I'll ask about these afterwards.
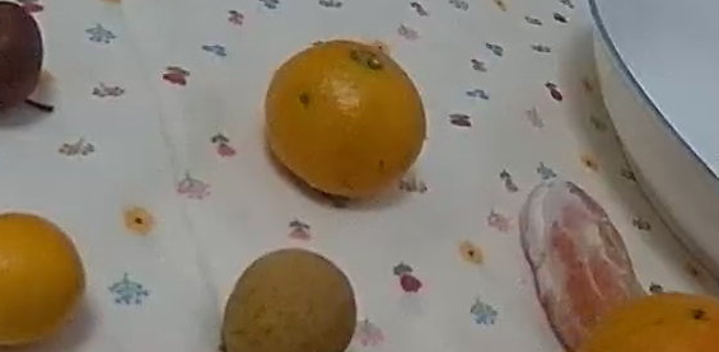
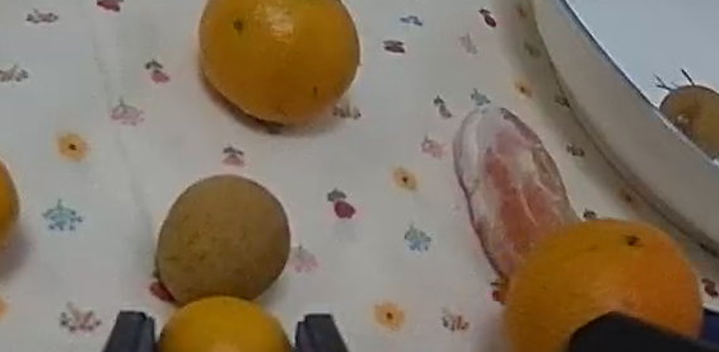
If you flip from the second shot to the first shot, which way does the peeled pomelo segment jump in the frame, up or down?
Down.

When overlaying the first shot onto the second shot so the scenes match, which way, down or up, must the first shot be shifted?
Up.

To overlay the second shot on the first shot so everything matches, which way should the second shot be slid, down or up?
Down.

